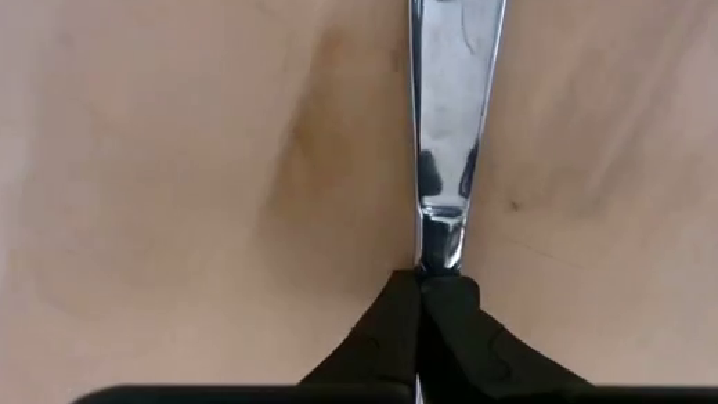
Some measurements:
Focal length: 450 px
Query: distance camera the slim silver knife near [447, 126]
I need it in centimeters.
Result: 8.6 centimetres
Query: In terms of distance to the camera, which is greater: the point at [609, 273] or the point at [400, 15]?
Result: The point at [609, 273]
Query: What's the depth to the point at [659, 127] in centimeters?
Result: 9.3 centimetres
